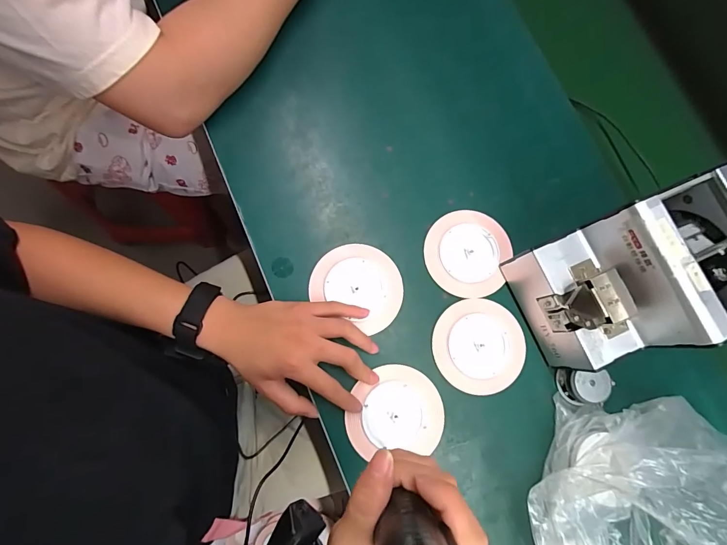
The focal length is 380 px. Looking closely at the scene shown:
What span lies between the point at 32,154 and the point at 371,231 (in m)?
0.567

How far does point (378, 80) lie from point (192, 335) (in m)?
0.396

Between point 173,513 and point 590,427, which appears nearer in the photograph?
point 173,513

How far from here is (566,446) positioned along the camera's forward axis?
0.386 meters

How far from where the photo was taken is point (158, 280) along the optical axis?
38.3cm

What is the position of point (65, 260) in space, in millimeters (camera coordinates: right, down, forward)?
(-286, -12, 362)

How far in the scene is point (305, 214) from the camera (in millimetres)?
437

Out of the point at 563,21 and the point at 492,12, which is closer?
the point at 492,12

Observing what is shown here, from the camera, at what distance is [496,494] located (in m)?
0.387

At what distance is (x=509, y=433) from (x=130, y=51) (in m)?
0.533

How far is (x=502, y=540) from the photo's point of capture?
383mm

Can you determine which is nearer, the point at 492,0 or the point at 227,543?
the point at 492,0

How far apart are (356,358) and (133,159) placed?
1.689 feet

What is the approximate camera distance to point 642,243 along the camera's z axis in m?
0.309

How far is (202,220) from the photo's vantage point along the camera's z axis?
1032mm

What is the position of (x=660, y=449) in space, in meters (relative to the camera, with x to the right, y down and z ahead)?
(0.251, 0.150, 0.318)

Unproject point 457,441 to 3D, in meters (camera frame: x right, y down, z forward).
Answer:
(0.099, 0.178, 0.395)

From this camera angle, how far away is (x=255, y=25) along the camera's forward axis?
0.422m

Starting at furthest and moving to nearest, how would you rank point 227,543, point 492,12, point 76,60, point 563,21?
point 227,543 > point 563,21 > point 492,12 > point 76,60

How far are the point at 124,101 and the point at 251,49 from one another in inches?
5.76

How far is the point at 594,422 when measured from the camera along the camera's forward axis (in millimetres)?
385

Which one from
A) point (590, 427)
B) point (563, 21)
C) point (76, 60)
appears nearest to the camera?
point (76, 60)

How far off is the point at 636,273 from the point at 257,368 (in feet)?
1.152
